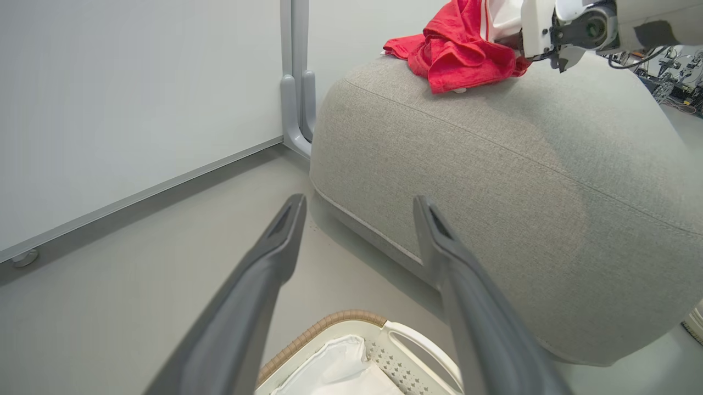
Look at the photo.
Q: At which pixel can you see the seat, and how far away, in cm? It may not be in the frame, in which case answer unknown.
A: (494, 181), 32.6 cm
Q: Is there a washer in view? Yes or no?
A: no
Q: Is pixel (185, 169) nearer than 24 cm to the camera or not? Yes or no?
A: no
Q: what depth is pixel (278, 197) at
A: About 67.9 cm.
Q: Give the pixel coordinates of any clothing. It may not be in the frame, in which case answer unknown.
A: (455, 54)
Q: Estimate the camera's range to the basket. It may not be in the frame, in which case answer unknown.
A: Maybe 33.9 cm.
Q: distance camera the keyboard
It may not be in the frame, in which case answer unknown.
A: unknown
